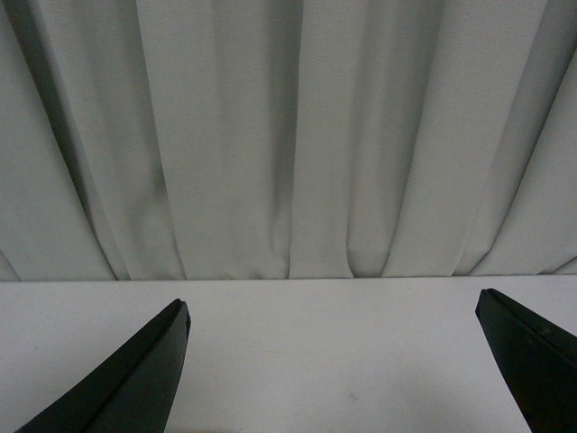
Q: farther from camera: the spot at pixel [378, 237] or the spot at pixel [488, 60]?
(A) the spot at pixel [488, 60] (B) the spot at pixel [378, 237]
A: B
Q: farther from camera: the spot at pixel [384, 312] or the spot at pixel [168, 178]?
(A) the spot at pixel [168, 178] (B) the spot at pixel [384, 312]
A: B
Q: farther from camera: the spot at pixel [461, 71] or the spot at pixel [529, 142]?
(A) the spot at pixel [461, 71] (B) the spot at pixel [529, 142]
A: B
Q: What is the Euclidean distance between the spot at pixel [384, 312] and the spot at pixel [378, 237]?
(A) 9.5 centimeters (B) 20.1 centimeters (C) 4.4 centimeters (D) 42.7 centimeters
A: A
